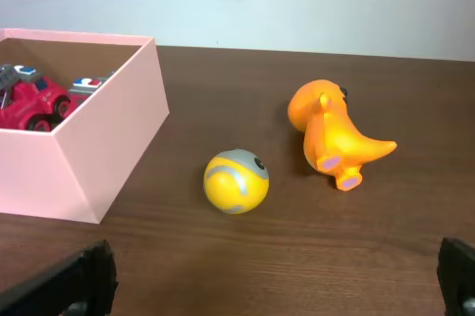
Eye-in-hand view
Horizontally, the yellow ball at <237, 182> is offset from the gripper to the left.
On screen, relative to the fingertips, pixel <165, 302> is lower.
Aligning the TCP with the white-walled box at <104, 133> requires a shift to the left.
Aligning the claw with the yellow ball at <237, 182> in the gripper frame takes 1.0 in to the left and 2.7 in down.
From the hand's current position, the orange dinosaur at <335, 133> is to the right.
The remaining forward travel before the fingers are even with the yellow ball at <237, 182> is 6.0 in.
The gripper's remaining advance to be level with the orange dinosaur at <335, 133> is 7.9 in.
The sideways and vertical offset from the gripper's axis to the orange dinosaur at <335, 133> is 2.4 in to the right and 1.8 in down.
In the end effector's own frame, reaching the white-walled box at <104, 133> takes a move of 5.7 in to the left, 1.6 in down and 7.3 in forward.
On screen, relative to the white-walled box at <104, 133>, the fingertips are lower.
